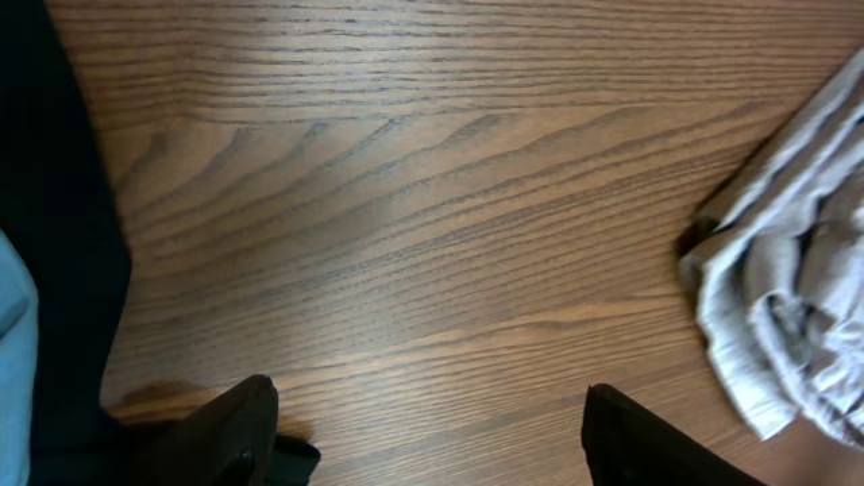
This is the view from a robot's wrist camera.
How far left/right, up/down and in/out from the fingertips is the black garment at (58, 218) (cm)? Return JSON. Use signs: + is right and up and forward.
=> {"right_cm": -14.0, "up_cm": 1.0, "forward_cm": 7.9}
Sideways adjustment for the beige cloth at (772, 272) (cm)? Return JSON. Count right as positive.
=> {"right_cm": 23.5}
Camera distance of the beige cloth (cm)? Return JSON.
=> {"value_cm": 30.1}
